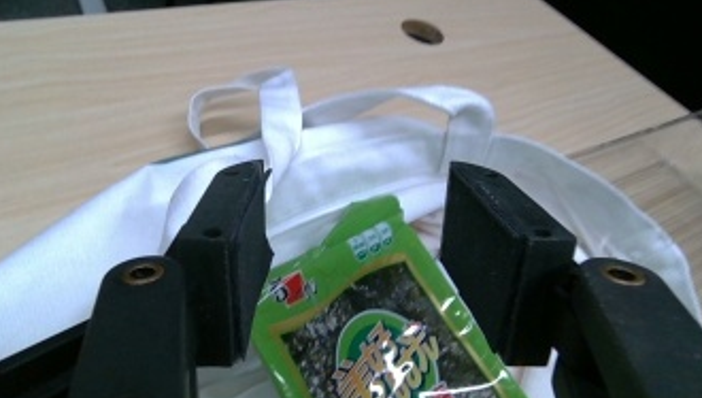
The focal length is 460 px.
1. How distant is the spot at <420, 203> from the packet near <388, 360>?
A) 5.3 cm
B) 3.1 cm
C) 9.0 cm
C)
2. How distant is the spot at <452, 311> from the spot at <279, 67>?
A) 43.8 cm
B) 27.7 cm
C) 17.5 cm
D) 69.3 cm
B)
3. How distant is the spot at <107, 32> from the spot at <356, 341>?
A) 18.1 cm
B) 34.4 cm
B)
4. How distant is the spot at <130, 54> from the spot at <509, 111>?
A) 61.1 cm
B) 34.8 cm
B)
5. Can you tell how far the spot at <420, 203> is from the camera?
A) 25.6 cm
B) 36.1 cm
A)
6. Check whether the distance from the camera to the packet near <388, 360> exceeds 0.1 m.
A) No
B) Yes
B)
